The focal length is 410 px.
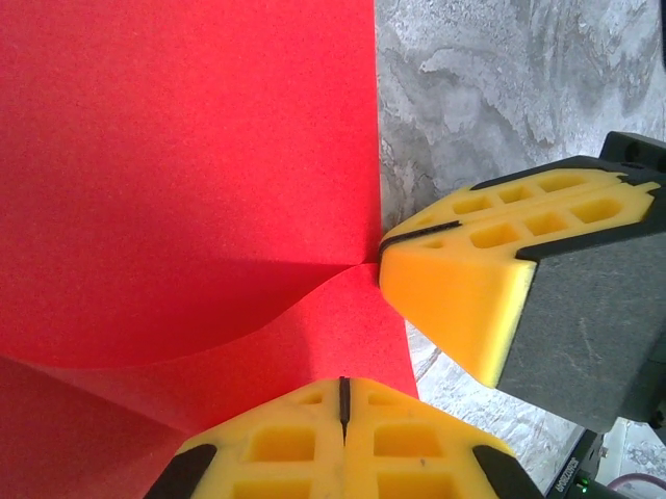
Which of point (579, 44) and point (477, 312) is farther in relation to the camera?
point (579, 44)

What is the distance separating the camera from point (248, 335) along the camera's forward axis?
93 millimetres

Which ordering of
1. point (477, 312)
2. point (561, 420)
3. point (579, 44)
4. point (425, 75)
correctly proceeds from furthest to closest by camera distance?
point (561, 420)
point (579, 44)
point (425, 75)
point (477, 312)

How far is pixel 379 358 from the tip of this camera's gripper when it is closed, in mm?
37

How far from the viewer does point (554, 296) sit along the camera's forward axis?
8.5cm

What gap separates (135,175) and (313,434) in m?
0.054

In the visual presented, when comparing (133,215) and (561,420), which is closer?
(133,215)

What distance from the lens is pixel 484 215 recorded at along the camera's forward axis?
0.108 m

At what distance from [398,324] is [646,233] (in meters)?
0.072

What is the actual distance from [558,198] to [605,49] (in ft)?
0.655

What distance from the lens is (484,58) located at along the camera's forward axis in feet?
0.479

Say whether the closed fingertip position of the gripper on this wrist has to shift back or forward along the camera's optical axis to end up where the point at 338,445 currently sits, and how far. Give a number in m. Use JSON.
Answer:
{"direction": "back", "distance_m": 0.029}

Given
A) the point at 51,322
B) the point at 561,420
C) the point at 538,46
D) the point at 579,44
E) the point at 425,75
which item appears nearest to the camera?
the point at 51,322

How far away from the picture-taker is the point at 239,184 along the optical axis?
3.35 inches

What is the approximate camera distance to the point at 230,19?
0.077 m

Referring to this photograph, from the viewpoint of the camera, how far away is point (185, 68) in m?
0.074

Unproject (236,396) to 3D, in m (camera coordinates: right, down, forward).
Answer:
(-0.023, 0.034, 0.093)

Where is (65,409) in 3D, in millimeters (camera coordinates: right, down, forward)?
(-47, 27, 69)

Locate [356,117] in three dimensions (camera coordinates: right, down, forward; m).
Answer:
(0.005, -0.034, 0.106)

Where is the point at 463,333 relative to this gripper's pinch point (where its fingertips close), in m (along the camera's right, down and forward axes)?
(0.028, -0.015, 0.003)

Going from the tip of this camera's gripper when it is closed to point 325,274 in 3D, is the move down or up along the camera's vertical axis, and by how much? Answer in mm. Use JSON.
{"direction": "up", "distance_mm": 29}

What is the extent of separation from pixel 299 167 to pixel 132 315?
1.85 inches

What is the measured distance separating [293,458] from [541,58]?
0.191m

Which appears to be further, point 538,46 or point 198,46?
point 538,46

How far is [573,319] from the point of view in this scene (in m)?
0.087

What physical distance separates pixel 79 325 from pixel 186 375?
0.93 inches

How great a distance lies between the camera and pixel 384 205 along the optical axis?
121 mm
